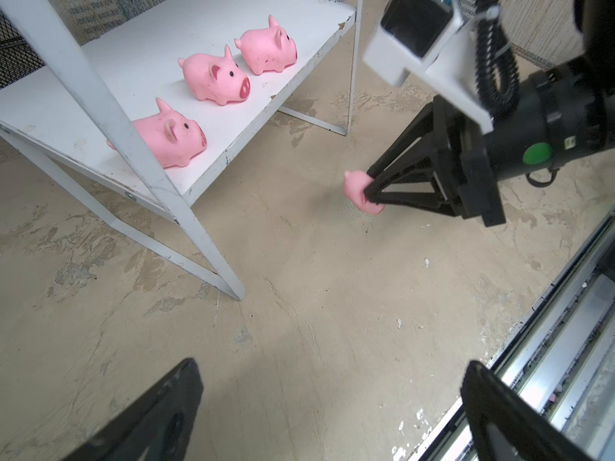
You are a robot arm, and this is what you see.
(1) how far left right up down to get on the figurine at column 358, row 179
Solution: Right: 0.026 m and up: 0.013 m.
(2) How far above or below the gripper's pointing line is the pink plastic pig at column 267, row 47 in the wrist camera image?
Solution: Up: 0.113 m.
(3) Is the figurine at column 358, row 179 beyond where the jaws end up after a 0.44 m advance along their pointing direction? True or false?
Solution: False.
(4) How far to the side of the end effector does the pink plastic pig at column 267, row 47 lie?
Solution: Left: 0.050 m.
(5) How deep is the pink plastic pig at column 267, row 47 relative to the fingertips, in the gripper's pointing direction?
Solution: Roughly 0.189 m.
